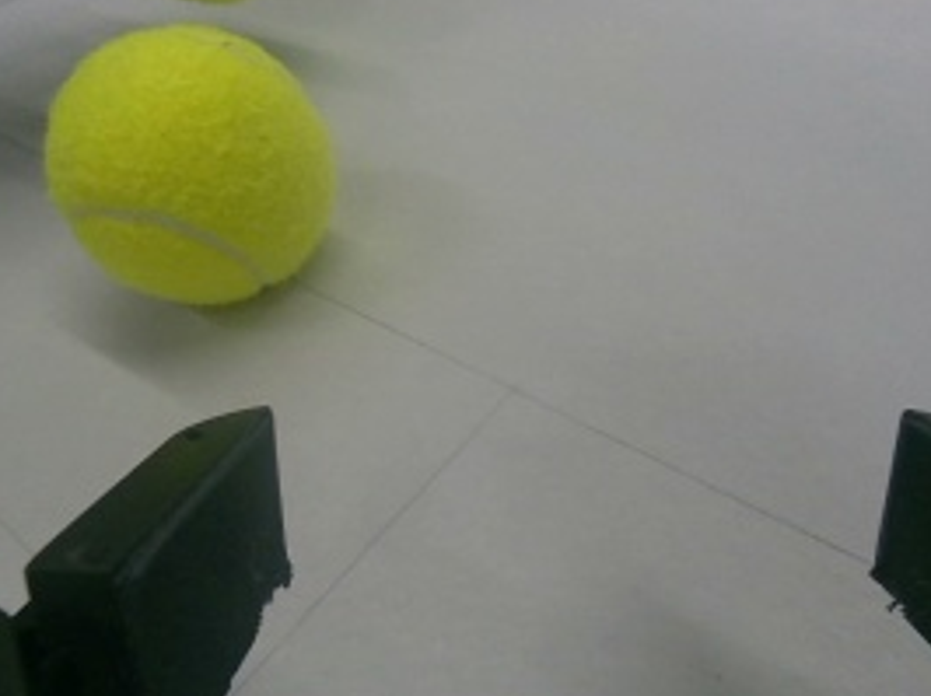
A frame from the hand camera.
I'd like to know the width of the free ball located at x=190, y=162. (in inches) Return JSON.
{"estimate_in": 2.5}

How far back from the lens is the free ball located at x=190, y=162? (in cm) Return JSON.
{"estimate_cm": 16.3}

